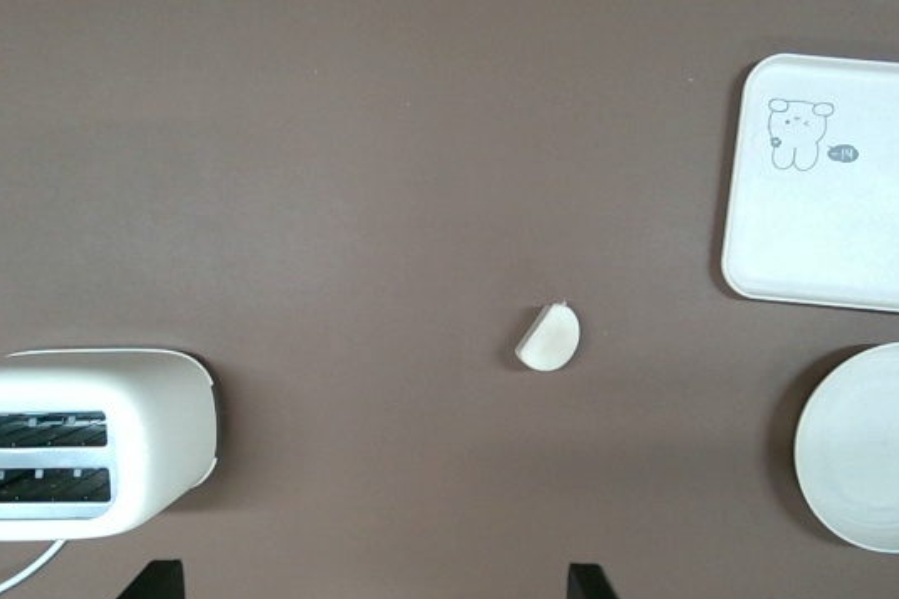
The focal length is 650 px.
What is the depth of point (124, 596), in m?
0.13
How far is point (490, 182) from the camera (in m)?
0.60
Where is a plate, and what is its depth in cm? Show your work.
Position in the image: (871, 440)
Edges: (871, 349), (871, 549)
Apparent size = 549 − 349 = 200 px
True size ≈ 19.1 cm
Depth = focal length × true size / apparent size = 650 × 19.1 / 200 = 62.1 cm
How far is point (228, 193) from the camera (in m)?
0.60
